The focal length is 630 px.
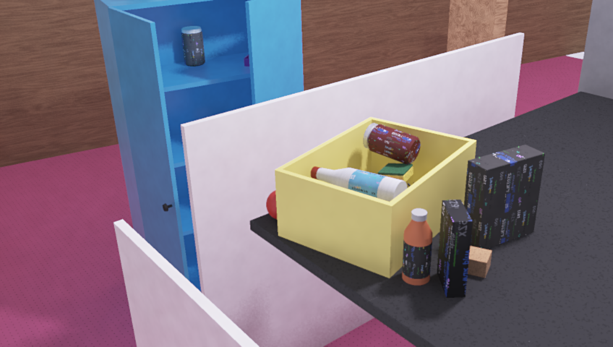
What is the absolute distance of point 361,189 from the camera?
4.471ft

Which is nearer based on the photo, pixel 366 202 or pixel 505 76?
pixel 366 202

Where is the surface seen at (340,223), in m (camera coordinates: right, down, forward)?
(0.073, 0.107, 1.326)

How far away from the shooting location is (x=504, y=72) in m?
2.48

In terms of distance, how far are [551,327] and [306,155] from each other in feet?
2.10

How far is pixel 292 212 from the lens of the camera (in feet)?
4.61

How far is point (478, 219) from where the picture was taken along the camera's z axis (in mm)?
1351

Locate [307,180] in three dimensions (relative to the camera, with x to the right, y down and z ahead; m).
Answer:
(0.002, 0.015, 1.340)

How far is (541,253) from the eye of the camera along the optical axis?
136.4 centimetres

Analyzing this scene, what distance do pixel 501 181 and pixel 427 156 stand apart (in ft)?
0.97

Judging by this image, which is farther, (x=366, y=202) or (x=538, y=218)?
(x=538, y=218)

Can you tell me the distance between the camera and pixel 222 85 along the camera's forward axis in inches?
104.81

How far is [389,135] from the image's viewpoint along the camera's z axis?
1.54 m

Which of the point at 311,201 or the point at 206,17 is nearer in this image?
the point at 311,201

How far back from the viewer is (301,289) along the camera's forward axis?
84.93 inches

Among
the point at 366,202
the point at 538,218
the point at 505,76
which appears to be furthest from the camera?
the point at 505,76

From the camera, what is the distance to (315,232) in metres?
1.38

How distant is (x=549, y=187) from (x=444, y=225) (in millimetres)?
561

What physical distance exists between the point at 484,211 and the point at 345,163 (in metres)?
0.40

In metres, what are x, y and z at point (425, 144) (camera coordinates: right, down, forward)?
(0.302, -0.074, 1.586)

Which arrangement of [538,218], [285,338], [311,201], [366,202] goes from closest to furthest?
[366,202] < [311,201] < [538,218] < [285,338]

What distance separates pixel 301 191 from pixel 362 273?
0.721 feet

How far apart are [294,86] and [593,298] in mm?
1472
